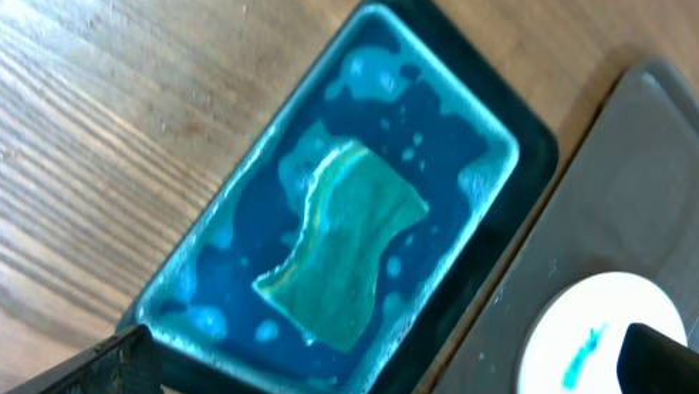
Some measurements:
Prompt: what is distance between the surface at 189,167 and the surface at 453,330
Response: 0.235 m

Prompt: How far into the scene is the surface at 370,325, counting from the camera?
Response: 0.337 m

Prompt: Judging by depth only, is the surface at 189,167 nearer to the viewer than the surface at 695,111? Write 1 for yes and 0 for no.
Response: 1

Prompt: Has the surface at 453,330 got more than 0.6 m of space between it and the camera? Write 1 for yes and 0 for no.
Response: 0

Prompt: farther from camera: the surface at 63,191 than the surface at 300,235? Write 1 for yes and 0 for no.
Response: 0

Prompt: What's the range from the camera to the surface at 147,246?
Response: 0.285 m

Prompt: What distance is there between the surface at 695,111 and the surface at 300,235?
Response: 0.399 m

